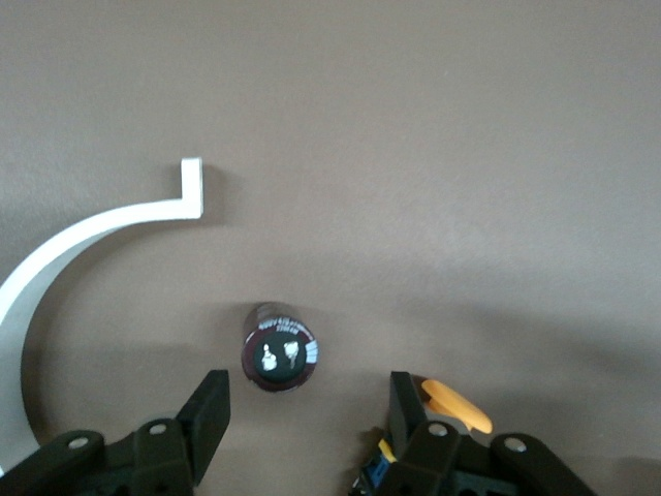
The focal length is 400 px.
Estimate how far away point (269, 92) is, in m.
0.195
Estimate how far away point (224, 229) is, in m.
0.192
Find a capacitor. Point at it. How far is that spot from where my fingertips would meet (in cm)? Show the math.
Where the fingertips would meet: pixel (308, 403), depth ≈ 16.4 cm
Capacitor: pixel (281, 350), depth ≈ 15.1 cm
Forward = object depth − fingertip depth = 15.1 − 16.4 = -1.3 cm
Right of the fingertips ≈ -0.9 cm
Down from the fingertips ≈ -2.5 cm
Straight-line distance = √(forward² + right² + down²) = √((-1.3)² + (-0.9)² + (-2.5)²) = 3.0 cm
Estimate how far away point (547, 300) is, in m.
0.231
